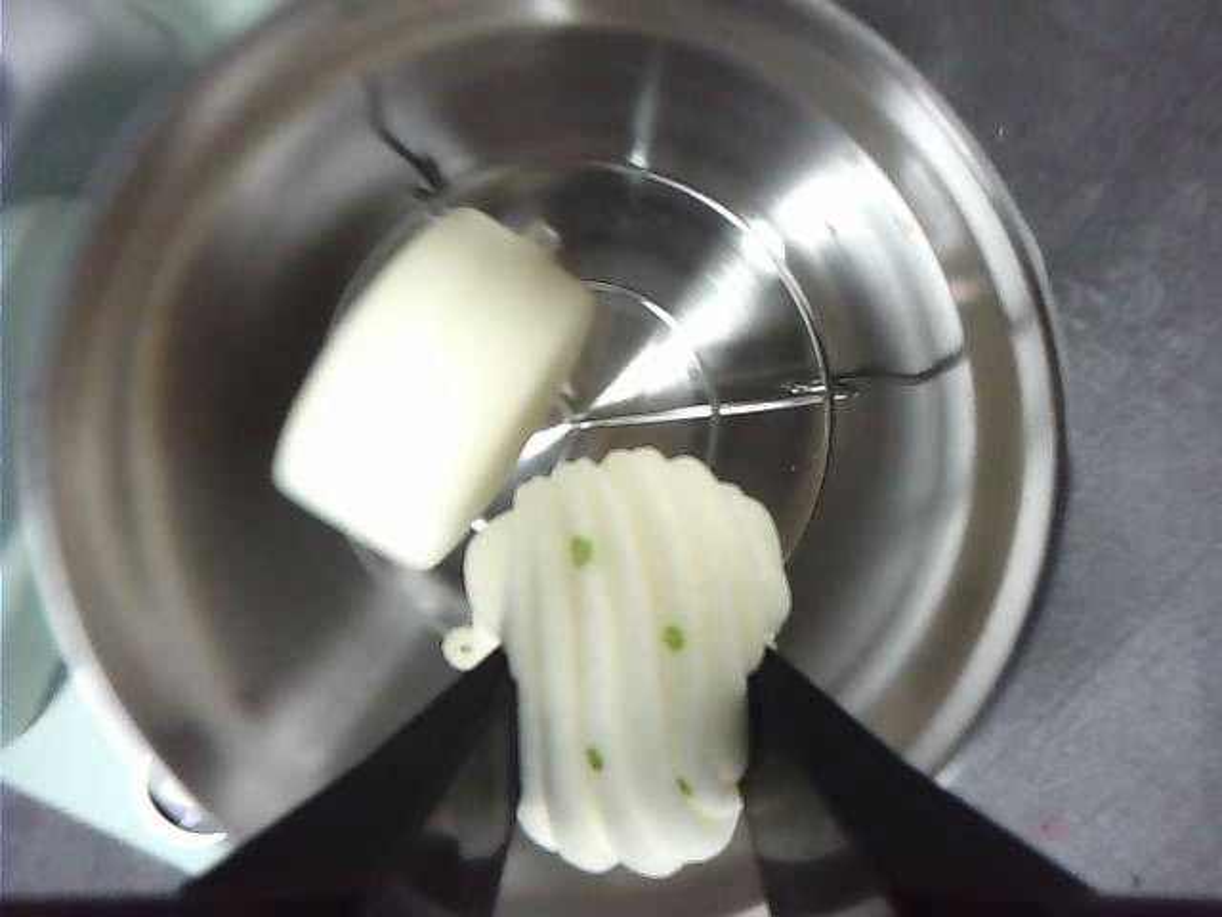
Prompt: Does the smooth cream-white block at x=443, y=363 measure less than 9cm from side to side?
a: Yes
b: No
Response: a

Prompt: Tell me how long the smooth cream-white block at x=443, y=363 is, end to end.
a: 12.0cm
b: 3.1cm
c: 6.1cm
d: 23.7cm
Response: c

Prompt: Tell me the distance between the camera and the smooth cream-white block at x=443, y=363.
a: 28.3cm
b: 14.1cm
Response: b

